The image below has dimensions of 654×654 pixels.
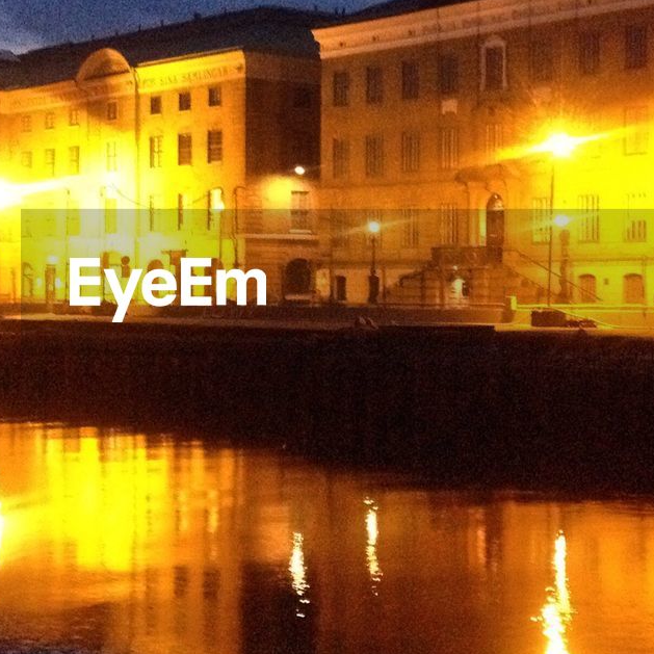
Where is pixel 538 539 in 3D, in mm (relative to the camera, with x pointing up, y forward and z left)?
(-3119, 24381, -3096)

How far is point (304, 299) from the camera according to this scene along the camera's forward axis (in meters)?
71.0

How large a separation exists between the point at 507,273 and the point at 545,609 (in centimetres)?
4104

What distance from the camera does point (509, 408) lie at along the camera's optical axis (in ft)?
125

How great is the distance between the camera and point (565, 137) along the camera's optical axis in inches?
2197

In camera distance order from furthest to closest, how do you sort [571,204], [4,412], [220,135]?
[220,135], [571,204], [4,412]

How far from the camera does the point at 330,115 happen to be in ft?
232

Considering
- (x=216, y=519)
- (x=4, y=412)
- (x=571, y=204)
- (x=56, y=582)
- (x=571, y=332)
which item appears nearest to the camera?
(x=56, y=582)

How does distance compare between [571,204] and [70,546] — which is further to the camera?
[571,204]

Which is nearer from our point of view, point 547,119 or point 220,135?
point 547,119

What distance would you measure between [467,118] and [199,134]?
17.2 metres

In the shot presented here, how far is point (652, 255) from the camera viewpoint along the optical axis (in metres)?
57.2

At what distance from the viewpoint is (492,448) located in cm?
3666

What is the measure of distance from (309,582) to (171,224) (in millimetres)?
58770

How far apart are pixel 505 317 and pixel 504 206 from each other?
1206 centimetres

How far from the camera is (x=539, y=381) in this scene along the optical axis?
37.6 m

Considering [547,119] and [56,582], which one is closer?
[56,582]

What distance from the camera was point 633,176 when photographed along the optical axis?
57792 mm

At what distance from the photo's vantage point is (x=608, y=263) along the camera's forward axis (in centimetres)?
5867

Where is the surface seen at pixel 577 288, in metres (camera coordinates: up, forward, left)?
(1.39, 59.35, -8.98)

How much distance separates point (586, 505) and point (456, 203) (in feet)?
124

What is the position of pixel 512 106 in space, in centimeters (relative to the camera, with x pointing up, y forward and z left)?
(828, 6160, -693)

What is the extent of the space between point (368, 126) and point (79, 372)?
20.2m
